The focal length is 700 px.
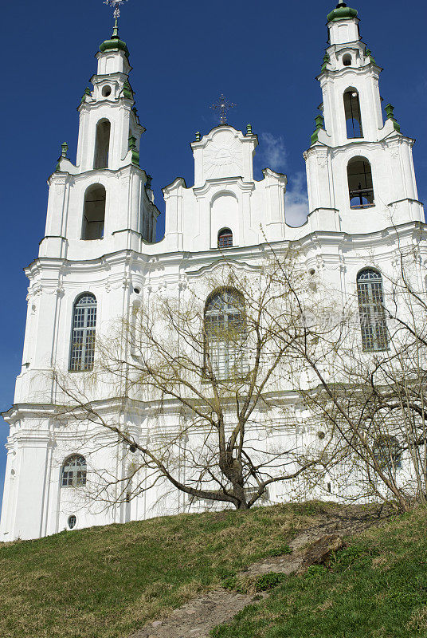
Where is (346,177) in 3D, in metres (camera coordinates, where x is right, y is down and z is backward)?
(5.44, -5.77, -28.36)

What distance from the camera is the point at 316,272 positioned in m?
26.2

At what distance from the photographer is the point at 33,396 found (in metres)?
26.2

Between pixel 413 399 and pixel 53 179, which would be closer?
pixel 413 399

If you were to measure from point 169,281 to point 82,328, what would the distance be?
396 centimetres

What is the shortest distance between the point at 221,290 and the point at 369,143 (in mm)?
10167

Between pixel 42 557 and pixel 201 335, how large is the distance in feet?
24.3

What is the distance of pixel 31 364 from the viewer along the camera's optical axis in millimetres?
26922

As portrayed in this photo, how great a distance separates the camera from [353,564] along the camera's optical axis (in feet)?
38.5

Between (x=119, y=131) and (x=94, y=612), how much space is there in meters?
23.5

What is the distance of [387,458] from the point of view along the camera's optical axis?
567 inches

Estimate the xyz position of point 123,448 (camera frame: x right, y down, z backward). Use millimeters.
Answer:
(-3050, 4367, -23453)

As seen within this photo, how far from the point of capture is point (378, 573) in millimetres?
10836

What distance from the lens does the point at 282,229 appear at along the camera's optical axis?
91.5 ft

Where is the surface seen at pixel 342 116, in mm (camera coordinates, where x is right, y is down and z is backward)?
(5580, -8739, -29969)

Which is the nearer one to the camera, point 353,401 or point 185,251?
point 353,401

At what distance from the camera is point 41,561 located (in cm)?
1744

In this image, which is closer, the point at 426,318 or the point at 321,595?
the point at 321,595

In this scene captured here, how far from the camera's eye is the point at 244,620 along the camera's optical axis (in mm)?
10867

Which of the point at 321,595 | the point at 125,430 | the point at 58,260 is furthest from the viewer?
the point at 58,260

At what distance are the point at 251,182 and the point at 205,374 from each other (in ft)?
41.0

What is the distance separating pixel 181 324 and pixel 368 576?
1192 cm

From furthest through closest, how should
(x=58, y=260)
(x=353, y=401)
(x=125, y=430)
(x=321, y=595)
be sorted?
(x=58, y=260), (x=125, y=430), (x=353, y=401), (x=321, y=595)
